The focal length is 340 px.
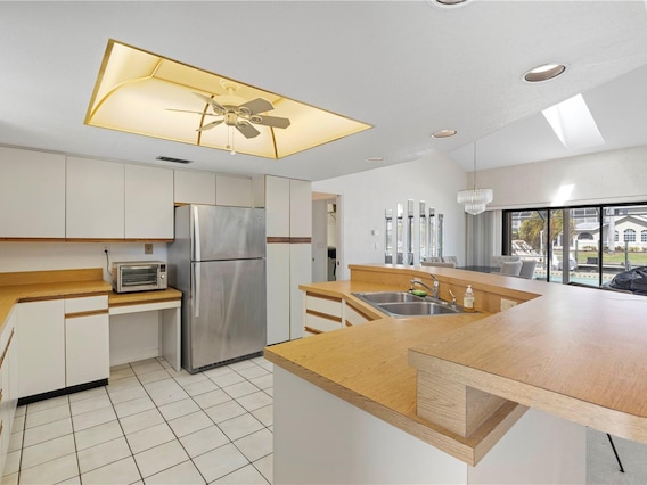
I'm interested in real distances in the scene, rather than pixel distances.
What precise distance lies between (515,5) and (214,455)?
9.04 feet

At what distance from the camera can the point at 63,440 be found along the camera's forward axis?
2294 millimetres

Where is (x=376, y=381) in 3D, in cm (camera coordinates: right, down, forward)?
(17, 45, 108)

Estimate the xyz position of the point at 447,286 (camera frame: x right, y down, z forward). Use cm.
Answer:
(94, 33, 258)

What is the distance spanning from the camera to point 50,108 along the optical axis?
203 centimetres

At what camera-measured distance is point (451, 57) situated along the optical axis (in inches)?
58.2

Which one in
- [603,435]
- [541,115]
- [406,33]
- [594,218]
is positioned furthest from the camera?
[594,218]

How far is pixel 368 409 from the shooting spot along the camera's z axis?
0.96 metres

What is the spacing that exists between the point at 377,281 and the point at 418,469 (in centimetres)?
256

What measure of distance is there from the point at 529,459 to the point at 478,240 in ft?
26.0

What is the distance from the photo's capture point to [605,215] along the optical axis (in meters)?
6.46

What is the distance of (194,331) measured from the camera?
340cm

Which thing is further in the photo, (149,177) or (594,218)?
(594,218)

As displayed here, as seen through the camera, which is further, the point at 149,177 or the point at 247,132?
the point at 149,177

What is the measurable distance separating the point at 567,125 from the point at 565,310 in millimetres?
6425

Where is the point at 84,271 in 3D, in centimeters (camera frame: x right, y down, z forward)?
(-247, 30, 344)

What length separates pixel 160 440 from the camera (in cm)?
231

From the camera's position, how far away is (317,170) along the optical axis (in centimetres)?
384

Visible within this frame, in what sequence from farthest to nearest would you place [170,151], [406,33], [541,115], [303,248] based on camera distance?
[541,115], [303,248], [170,151], [406,33]

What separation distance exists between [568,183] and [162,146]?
24.1 ft

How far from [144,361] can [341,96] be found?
3.55 m

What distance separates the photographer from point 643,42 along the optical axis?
136 cm
